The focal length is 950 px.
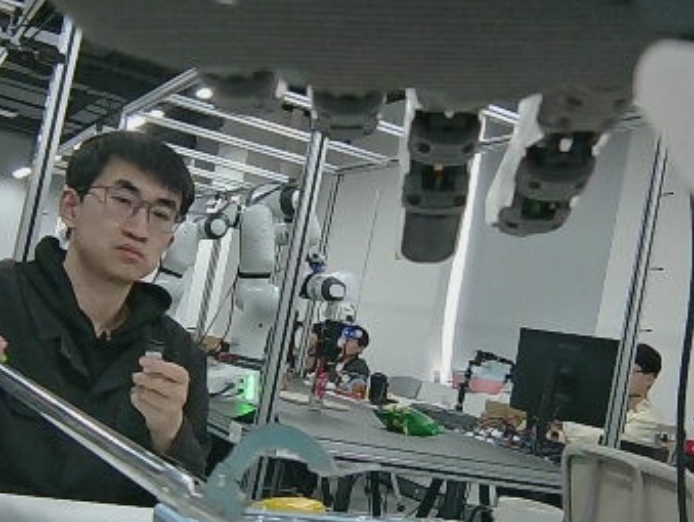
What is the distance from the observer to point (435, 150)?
0.199 metres

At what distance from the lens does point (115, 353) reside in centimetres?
137.4

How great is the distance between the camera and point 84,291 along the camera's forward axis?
1.357m

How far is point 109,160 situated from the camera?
4.267 feet

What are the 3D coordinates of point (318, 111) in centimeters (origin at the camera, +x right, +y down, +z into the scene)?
(-0.5, -2.5, 15.9)

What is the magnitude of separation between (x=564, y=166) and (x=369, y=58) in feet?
0.404

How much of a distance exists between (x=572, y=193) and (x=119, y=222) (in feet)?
3.708

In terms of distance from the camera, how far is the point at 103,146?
131.2cm

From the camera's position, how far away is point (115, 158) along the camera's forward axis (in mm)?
1301

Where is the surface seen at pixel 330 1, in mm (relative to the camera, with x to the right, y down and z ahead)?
(-2, -25, 92)

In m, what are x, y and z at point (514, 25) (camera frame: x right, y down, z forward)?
(0.016, -0.023, 0.093)

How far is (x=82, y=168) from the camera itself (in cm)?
131.9

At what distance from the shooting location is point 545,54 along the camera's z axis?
0.097 m

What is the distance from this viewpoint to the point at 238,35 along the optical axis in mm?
99
